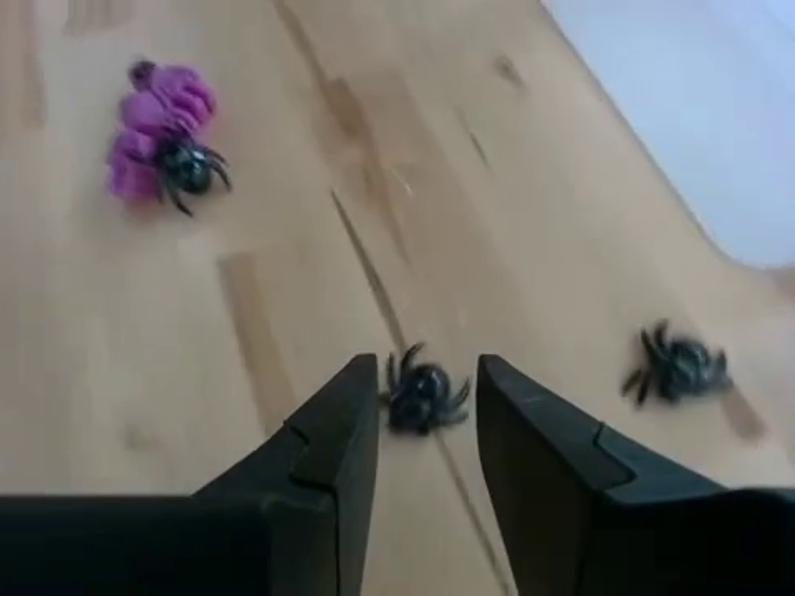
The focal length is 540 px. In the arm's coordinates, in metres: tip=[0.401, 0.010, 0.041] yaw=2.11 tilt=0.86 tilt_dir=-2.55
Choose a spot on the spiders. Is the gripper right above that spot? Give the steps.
Spiders: at (424, 394)
Spot straight below the gripper: (432, 442)
Offset right in the picture ≈ -0.001 m
Offset up in the picture ≈ 0.012 m
Picture right, in the arm's axes = (cos(yaw), sin(yaw)) = (cos(2.11), sin(2.11)) = (-0.513, 0.858)
Picture up, in the arm's axes = (-sin(yaw), cos(yaw)) = (-0.858, -0.513)
Move = offset right * picture right + offset up * picture up = -0.001 * (-0.513, 0.858) + 0.012 * (-0.858, -0.513) = (-0.010, -0.007) m
Target = tip + move = (0.401, 0.010) + (-0.010, -0.007) = (0.391, 0.003) m
Length of the move = sqrt((-0.010)^2 + (-0.007)^2) = 0.012 m
Lined up (within 0.02 m)? 0.012 < 0.02, so yes
